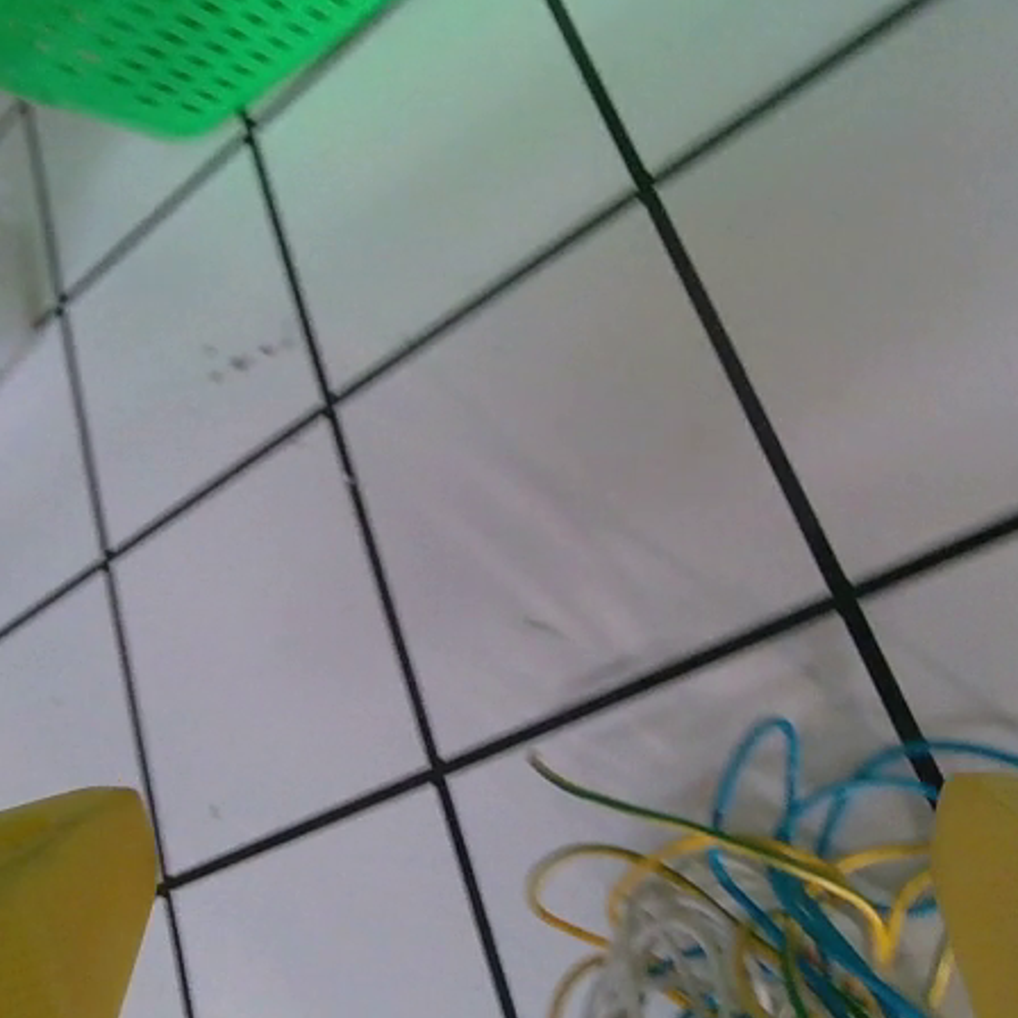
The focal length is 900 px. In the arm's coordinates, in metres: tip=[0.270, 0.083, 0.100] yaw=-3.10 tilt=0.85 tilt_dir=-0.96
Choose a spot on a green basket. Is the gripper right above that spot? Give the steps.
Green basket: at (157, 37)
Where the gripper would land: (788, 770)
Offset right in the image ≈ -0.128 m
Offset up in the image ≈ 0.178 m
Image right, in the arm's axes = (cos(yaw), sin(yaw)) = (cos(-3.10), sin(-3.10)) = (-0.999, -0.042)
Image up, in the arm's axes = (-sin(yaw), cos(yaw)) = (0.042, -0.999)
Move = offset right · image right + offset up · image up = -0.128 · (-0.999, -0.042) + 0.178 · (0.042, -0.999) = (0.135, -0.172) m
Target = tip + move = (0.270, 0.083) + (0.135, -0.172) = (0.405, -0.089) m
Length of the move = √(0.135² + (-0.172)²) = 0.219 m
Lined up (within 0.02 m)? 0.219 ≥ 0.02, so no
